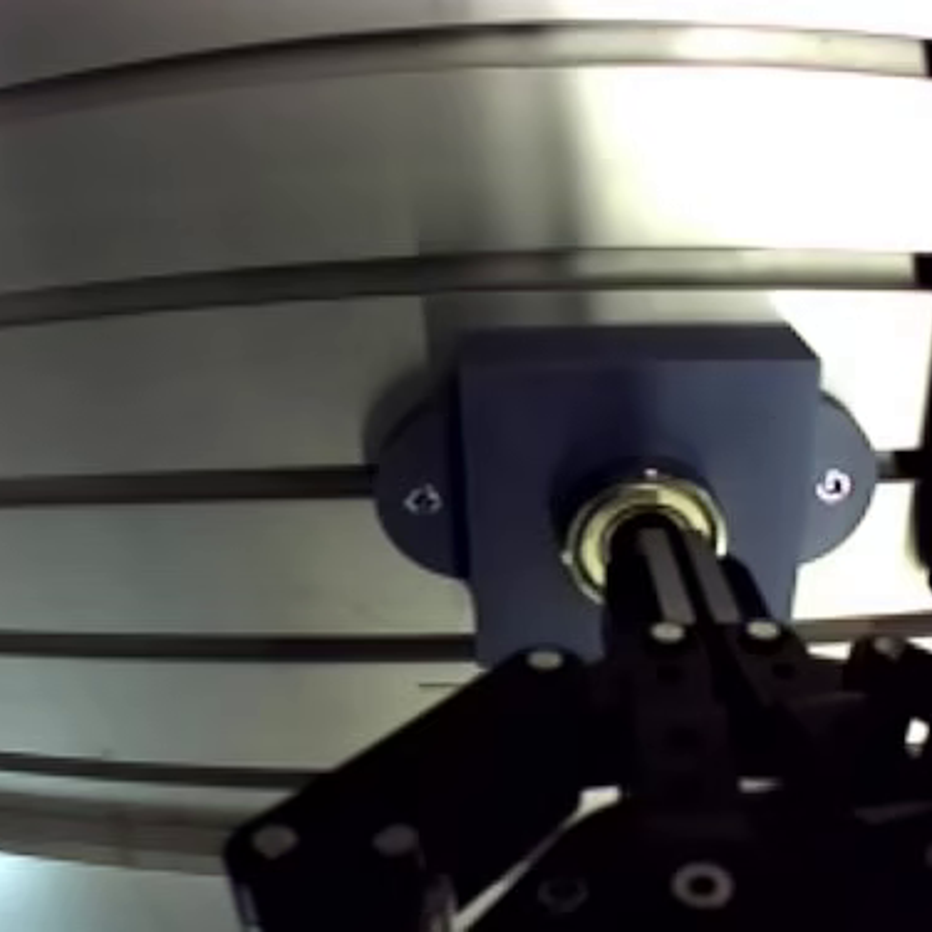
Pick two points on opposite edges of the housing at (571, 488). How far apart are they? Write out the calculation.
Real span ~ 11.8 cm
Opposite edges: (379, 508), (877, 458)
Span in the image = sqrt((877 - 379)**2 + (508 - 458)**2) = 501 px
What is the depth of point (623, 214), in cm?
19.8
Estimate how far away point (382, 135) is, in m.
0.19
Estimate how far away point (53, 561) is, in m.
0.24
